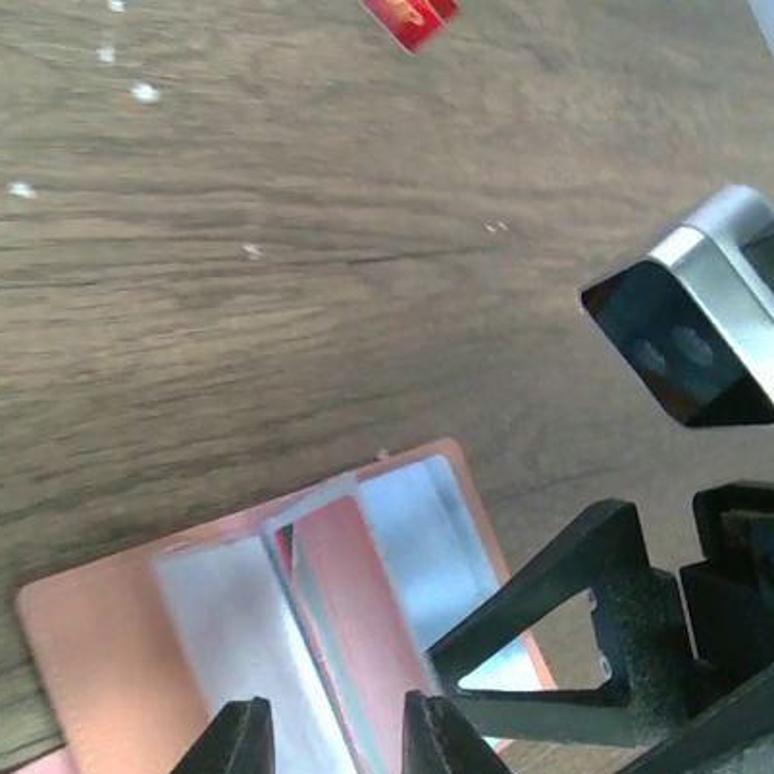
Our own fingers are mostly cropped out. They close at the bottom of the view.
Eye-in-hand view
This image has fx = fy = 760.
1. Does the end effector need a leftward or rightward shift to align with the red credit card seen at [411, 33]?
Right, as far as I can tell.
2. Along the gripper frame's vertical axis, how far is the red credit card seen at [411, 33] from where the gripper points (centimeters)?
It's 10.8 centimeters up.
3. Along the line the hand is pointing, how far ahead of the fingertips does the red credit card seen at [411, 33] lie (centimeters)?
31.8 centimeters from the fingertips.
